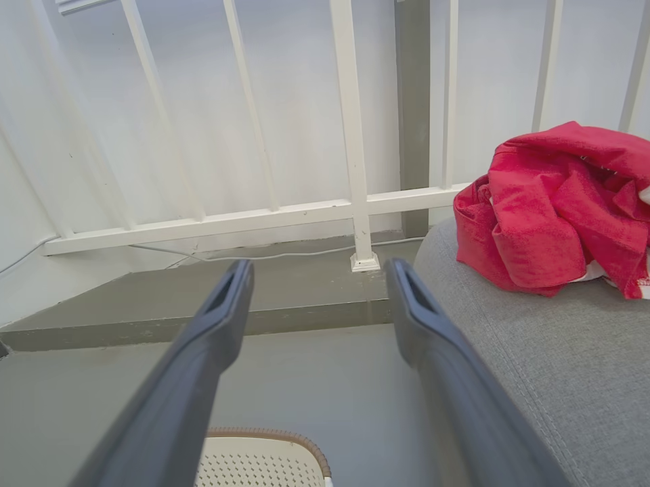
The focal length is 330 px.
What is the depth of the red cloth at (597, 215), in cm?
29.2
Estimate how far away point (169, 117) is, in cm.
72.8
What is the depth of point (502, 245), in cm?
28.5
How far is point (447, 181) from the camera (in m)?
0.763
